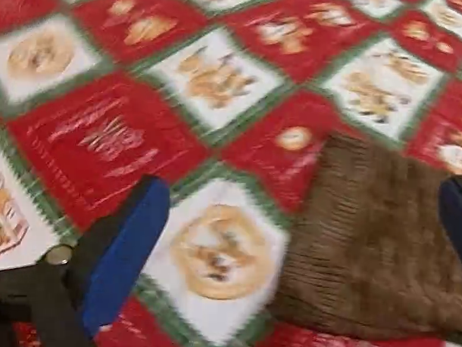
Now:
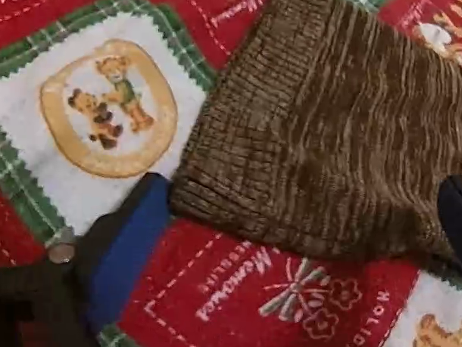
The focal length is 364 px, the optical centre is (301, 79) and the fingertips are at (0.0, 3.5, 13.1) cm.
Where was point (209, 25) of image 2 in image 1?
[281, 182]
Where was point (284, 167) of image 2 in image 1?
[347, 283]
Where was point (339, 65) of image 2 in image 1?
[380, 200]
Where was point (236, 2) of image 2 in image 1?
[297, 159]
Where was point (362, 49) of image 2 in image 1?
[397, 185]
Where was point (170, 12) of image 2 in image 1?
[252, 175]
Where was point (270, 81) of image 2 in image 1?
[332, 222]
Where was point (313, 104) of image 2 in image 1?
[364, 235]
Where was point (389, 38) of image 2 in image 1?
[417, 172]
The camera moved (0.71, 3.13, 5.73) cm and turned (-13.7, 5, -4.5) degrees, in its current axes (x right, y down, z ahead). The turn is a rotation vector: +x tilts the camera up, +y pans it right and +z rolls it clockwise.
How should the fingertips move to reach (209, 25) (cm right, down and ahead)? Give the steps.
Match in image 1: (281, 182)
Lens distortion: too large to triangulate
Depth ≈ 14.7 cm
Right of the camera ≈ -3.9 cm
Down from the camera ≈ -2.2 cm
Offset = (right, down, depth) − fingertips = (-3.9, -2.2, 14.7) − (0.0, 3.5, 13.1) = (-3.9, -5.7, 1.6) cm
Would the fingertips close on that exact spot? no
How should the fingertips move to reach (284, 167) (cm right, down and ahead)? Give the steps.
Match in image 1: (347, 283)
Lens distortion: too large to triangulate
Depth ≈ 12.3 cm
Right of the camera = (x − centre x) × depth ÷ focal length = (284 − 301) × 12.3 ÷ 364 = -0.6 cm
Down from the camera = (y − centre y) × depth ÷ focal length = (167 − 79) × 12.3 ÷ 364 = 3.0 cm
Offset = (right, down, depth) − fingertips = (-0.6, 3.0, 12.3) − (0.0, 3.5, 13.1) = (-0.6, -0.5, -0.8) cm
Would the fingertips close on that exact spot? yes
